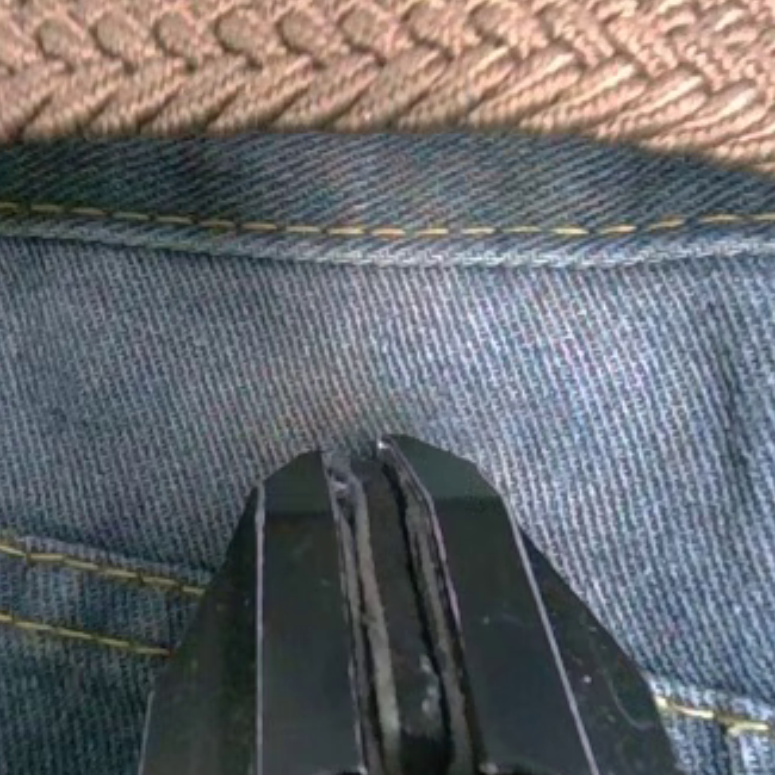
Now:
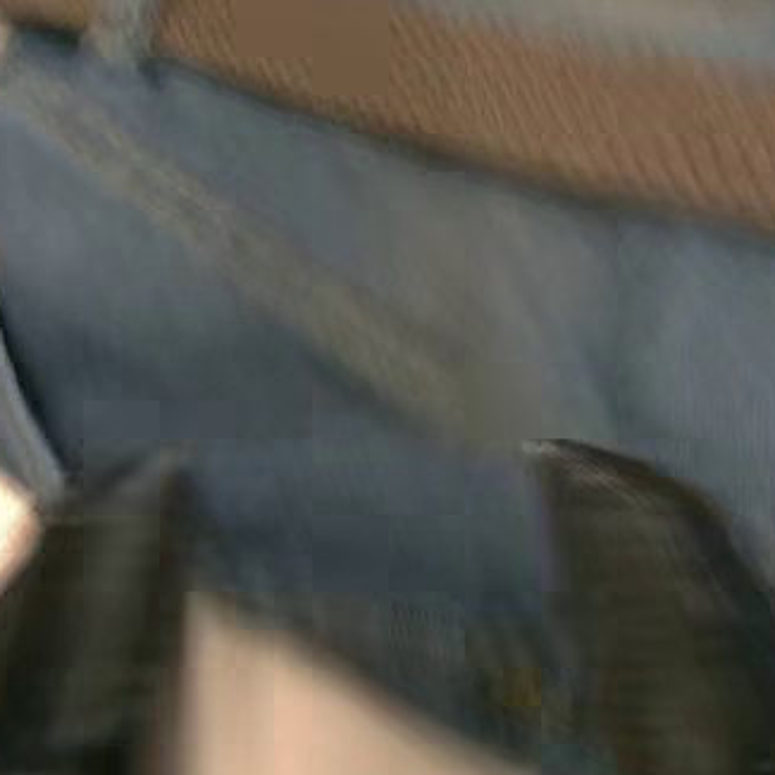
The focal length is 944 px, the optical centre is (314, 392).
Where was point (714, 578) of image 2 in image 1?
on the gripper
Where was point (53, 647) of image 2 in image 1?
on the gripper
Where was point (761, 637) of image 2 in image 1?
on the gripper
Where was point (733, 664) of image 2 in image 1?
on the gripper
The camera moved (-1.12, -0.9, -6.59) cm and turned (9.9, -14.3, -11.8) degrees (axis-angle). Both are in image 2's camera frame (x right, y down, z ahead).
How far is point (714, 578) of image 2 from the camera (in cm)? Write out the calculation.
Match in image 1: it moves with the camera, so can't triangulate
Depth ≈ 7.1 cm
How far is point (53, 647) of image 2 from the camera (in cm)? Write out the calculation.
Match in image 1: it moves with the camera, so can't triangulate
Depth ≈ 6.8 cm
